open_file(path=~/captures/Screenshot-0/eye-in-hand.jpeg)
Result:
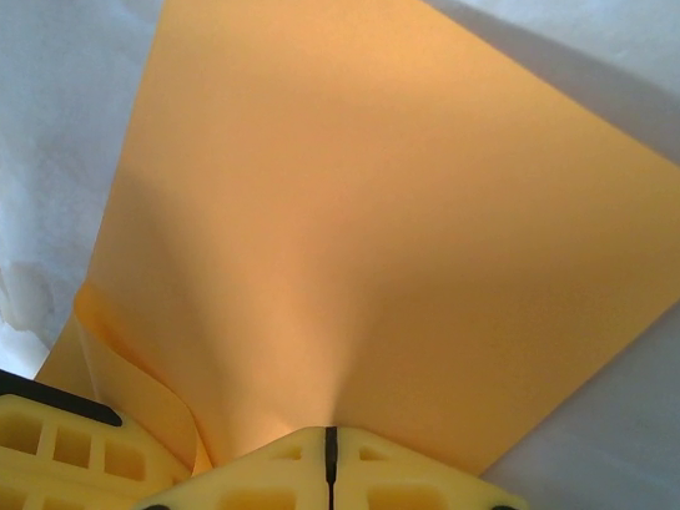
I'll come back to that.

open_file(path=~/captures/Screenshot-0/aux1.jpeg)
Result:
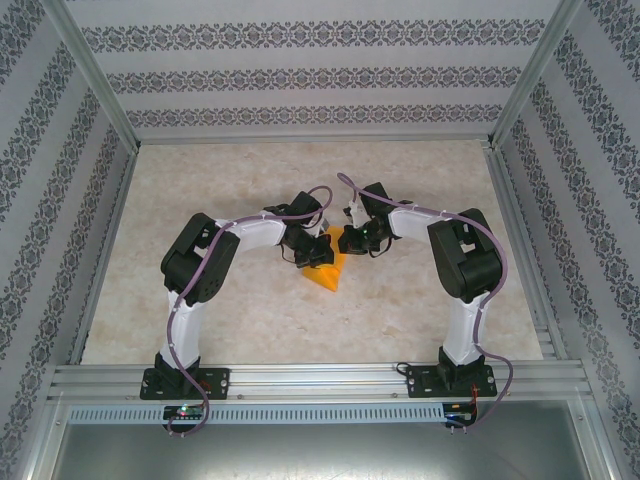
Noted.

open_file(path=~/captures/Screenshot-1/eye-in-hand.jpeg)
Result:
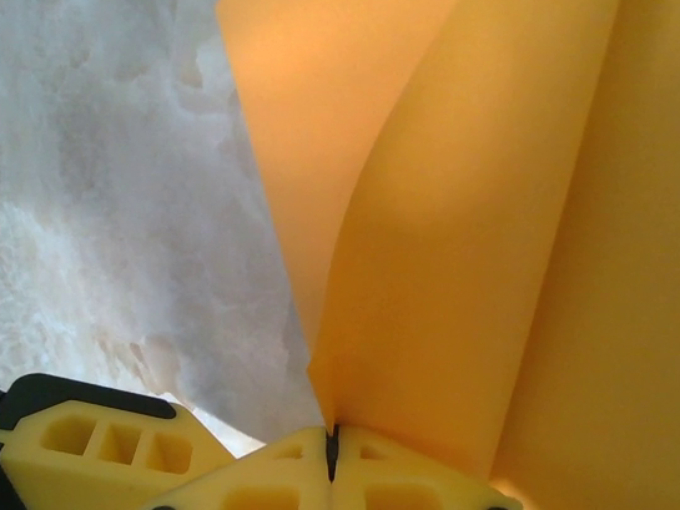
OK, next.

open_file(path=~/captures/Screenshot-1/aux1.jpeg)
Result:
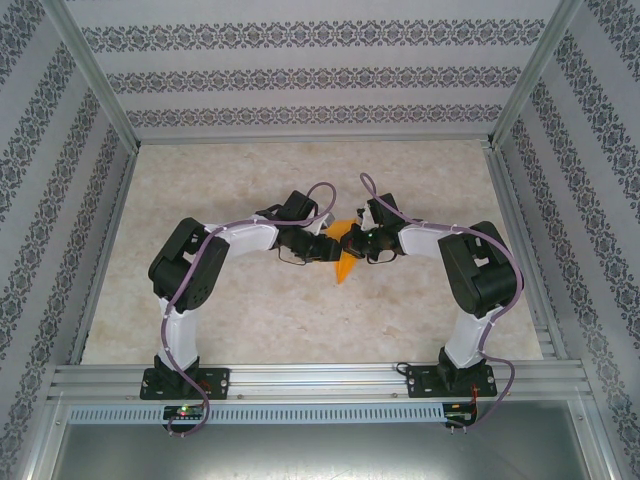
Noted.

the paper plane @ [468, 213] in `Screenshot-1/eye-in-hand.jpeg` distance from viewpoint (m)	0.08
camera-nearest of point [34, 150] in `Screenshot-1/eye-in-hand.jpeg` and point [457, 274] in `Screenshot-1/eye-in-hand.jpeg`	point [457, 274] in `Screenshot-1/eye-in-hand.jpeg`
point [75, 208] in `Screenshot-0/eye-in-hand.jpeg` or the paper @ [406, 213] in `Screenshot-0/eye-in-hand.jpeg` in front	paper @ [406, 213] in `Screenshot-0/eye-in-hand.jpeg`
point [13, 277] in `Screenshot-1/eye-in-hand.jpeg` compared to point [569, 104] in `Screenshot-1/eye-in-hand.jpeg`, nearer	point [569, 104] in `Screenshot-1/eye-in-hand.jpeg`
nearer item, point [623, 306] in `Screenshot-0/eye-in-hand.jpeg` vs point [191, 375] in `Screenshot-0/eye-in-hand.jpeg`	point [623, 306] in `Screenshot-0/eye-in-hand.jpeg`
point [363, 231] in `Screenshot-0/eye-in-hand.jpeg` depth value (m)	0.08
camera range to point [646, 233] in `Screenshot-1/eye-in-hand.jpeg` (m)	0.07
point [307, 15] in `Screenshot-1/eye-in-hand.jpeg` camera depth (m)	0.10
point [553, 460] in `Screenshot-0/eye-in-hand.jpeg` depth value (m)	0.07
